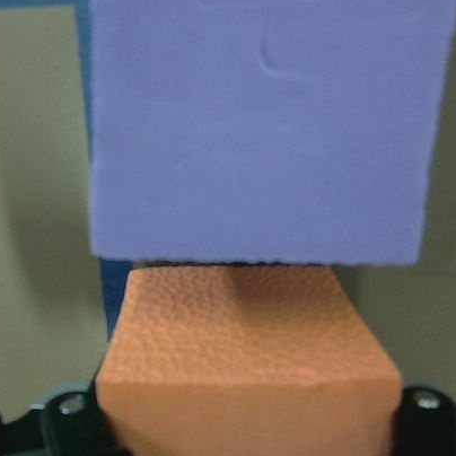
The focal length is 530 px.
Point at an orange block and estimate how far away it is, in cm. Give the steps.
Pixel: (246, 382)
Edges: (97, 380), (400, 380)
Span in the image = 400 - 97 = 303 px
Real span: about 5.6 cm
Distance = focal length * real span / span in the image = 530 * 5.6 / 303 = 9.8 cm
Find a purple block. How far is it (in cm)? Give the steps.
Pixel: (269, 82)
Edges: (93, 108), (438, 108)
Span in the image = 438 - 93 = 345 px
Real span: about 5.7 cm
Distance = focal length * real span / span in the image = 530 * 5.7 / 345 = 8.8 cm
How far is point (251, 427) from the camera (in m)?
0.099
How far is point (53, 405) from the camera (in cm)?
10.7
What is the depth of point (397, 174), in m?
0.089
